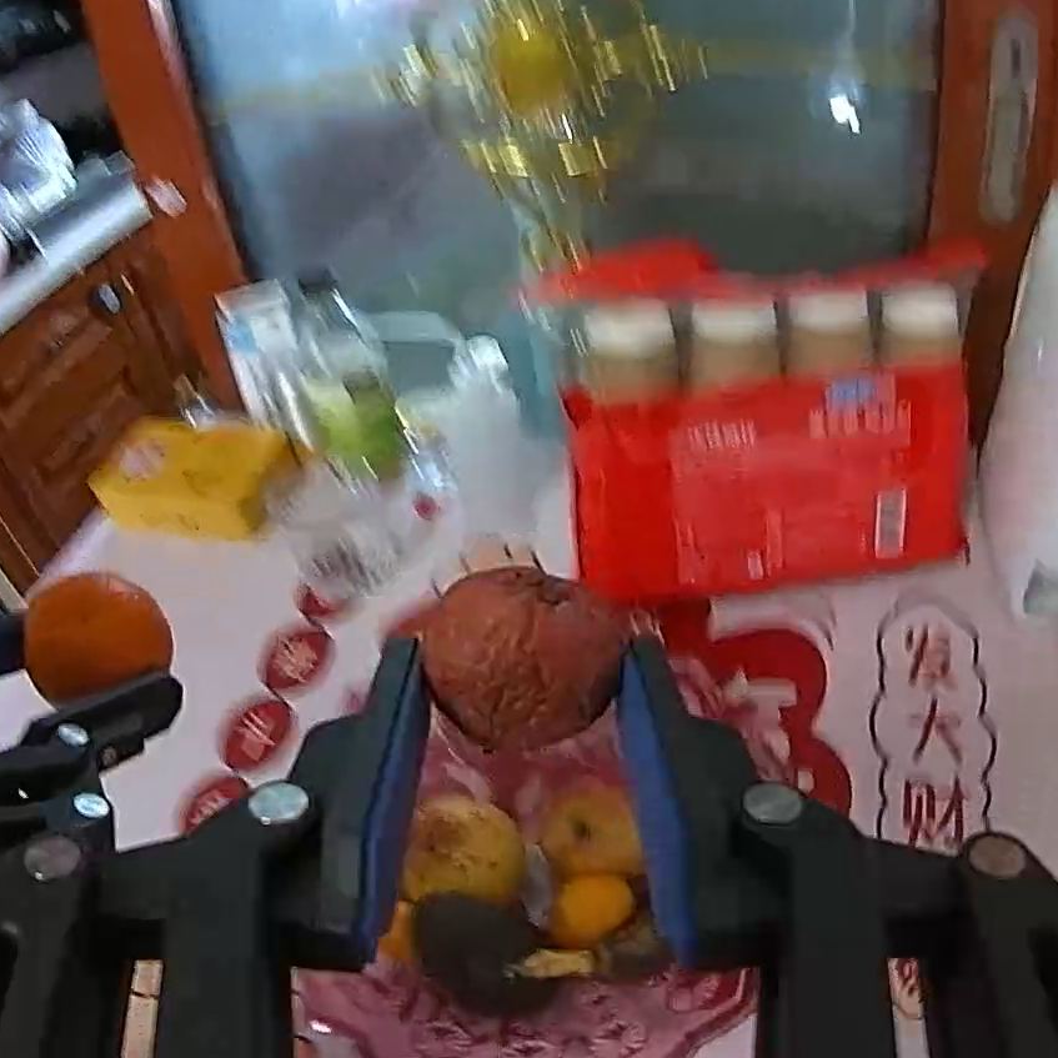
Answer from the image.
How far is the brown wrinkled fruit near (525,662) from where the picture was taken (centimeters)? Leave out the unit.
11.1
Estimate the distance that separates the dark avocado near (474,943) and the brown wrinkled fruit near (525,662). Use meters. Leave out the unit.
0.268
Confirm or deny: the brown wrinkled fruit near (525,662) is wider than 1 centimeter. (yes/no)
Yes.
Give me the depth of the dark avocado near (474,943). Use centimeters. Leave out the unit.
29.8
